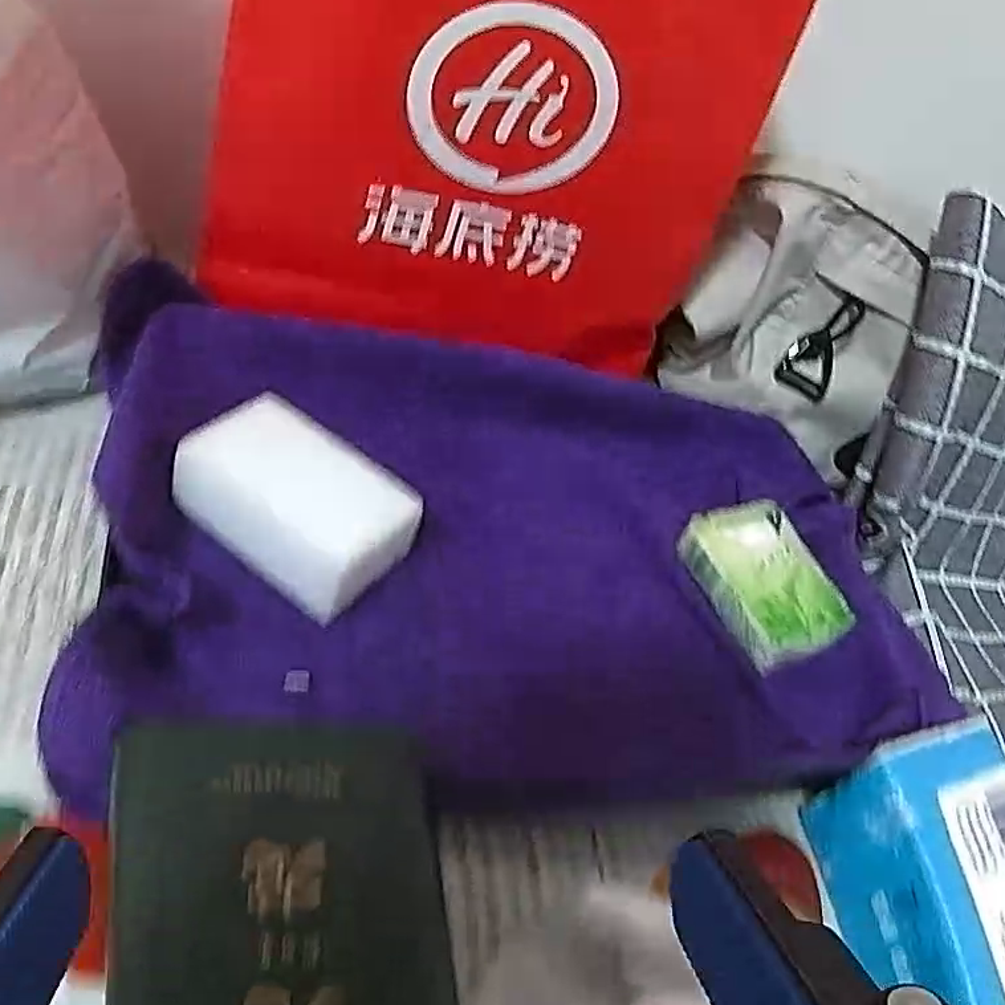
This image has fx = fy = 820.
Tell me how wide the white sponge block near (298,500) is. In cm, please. 5.9 centimetres.
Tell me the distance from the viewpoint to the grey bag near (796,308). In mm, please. 374 millimetres.
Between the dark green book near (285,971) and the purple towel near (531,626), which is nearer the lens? The dark green book.
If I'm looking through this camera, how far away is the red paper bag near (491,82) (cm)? 26.6 centimetres.
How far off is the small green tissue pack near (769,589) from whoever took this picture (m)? 0.329 metres.
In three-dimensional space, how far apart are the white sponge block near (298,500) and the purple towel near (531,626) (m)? 0.102 metres.
